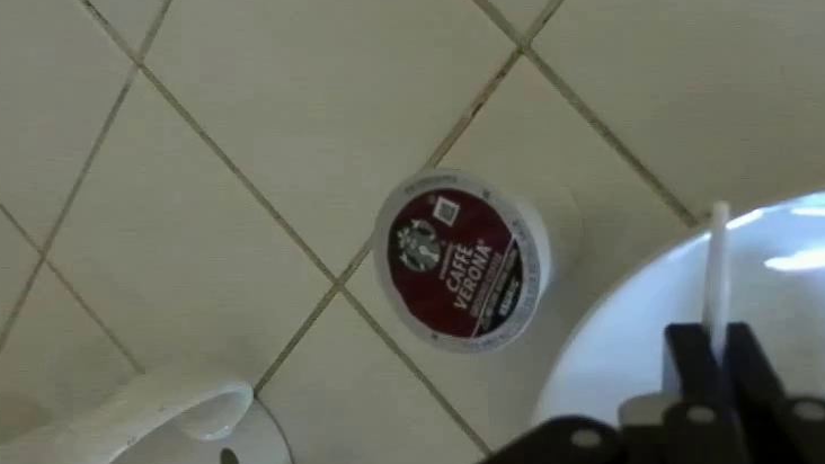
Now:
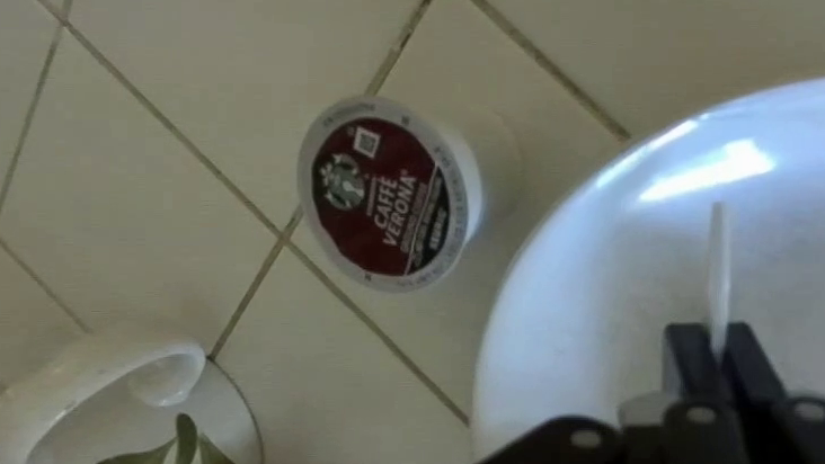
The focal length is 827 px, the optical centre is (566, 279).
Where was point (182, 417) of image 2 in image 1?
[226, 452]
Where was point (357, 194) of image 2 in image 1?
[432, 258]
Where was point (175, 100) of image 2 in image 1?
[243, 146]
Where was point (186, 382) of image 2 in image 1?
[232, 418]
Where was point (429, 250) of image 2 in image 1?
[499, 316]
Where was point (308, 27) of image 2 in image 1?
[382, 89]
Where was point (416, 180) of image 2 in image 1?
[491, 250]
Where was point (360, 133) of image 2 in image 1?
[440, 202]
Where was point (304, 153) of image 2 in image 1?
[383, 216]
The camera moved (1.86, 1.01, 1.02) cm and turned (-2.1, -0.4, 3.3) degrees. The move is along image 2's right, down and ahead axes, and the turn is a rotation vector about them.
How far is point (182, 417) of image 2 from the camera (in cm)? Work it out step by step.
In image 1: (226, 452)
Lens distortion: small
Without the rotation = (226, 452) rotated by (2.1, 0.4, -3.3) degrees = (245, 439)
Parallax in x = 245 - 182 = 63 px
Pixels from centre = 245 - 566 = -321 px
Depth = (focal length * move right - pixels from centre * move ahead) / parallax = (827 * 1.86 - (-321) * 1.02) / 63 = (1538.22 - (-327.42)) / 63 = 1865.64 / 63 = 29.6 cm
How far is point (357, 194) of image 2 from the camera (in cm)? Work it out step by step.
In image 1: (432, 258)
Lens distortion: small
Without the rotation = (432, 258) rotated by (2.1, 0.4, -3.3) degrees = (436, 235)
Parallax in x = 436 - 357 = 79 px
Pixels from centre = 436 - 566 = -130 px
Depth = (focal length * move right - pixels from centre * move ahead) / parallax = (827 * 1.86 - (-130) * 1.02) / 79 = (1538.22 - (-132.6)) / 79 = 1670.82 / 79 = 21.1 cm
